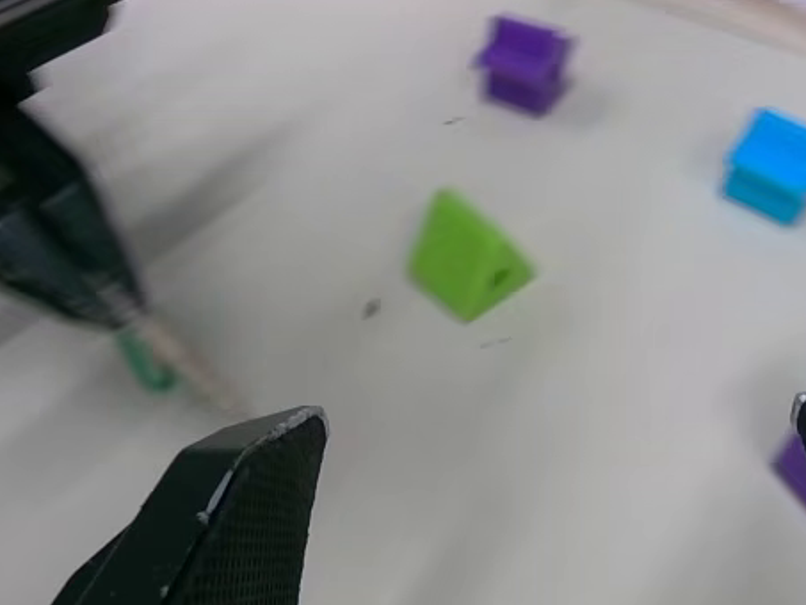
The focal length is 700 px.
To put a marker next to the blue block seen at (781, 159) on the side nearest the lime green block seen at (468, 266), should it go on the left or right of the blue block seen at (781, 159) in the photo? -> Left.
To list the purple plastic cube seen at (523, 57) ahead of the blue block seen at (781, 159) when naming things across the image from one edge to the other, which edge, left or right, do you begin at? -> Left.
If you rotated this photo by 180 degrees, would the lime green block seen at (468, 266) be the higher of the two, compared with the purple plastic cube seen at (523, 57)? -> Yes.
